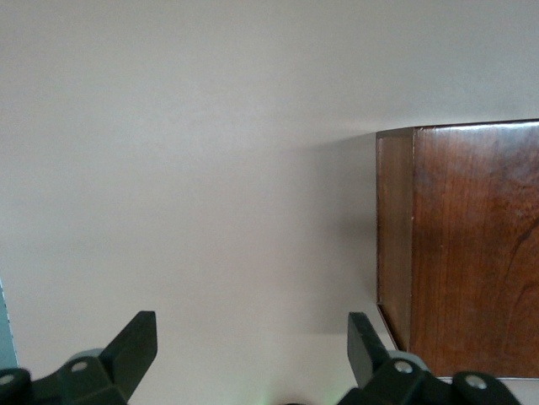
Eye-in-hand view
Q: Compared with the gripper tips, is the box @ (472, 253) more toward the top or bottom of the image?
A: top
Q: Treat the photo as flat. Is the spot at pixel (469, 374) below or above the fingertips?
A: below
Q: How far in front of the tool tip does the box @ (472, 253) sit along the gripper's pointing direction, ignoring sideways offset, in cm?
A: 24.8
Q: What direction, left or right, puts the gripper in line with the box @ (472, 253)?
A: right
